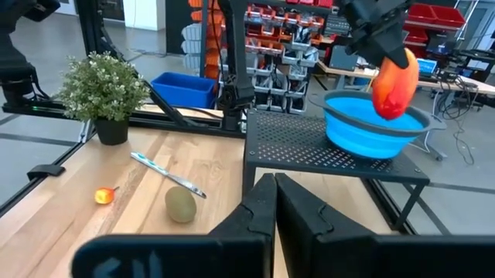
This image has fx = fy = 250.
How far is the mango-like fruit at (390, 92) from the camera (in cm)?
40.0
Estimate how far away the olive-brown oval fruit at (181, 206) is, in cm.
44.4
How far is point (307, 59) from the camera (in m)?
2.143
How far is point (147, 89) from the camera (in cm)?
60.8
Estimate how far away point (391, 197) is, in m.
0.550
